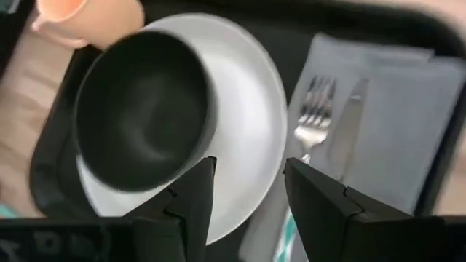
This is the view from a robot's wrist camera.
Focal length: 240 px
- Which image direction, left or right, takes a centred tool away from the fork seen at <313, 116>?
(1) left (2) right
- (1) left
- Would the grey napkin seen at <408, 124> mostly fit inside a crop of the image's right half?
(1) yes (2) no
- (1) yes
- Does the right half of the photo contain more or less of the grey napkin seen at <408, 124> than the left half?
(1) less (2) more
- (2) more
